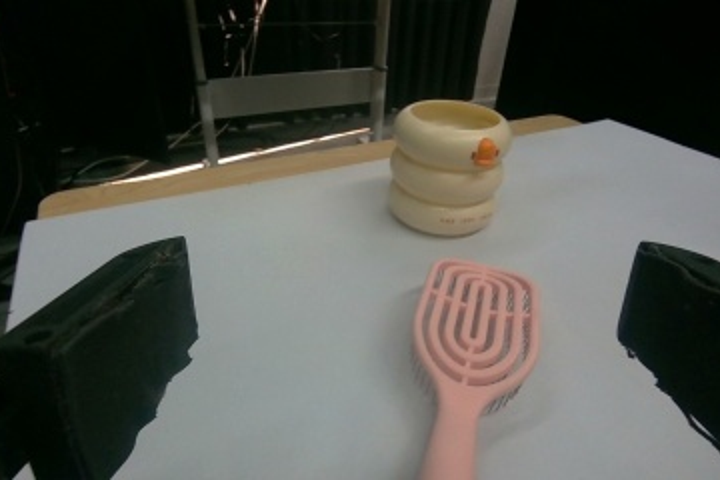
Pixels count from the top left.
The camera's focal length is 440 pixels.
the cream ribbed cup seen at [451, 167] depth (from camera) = 35 cm
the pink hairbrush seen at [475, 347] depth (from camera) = 25 cm
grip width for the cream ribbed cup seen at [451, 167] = 10 cm
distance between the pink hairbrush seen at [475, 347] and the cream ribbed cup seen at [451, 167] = 16 cm
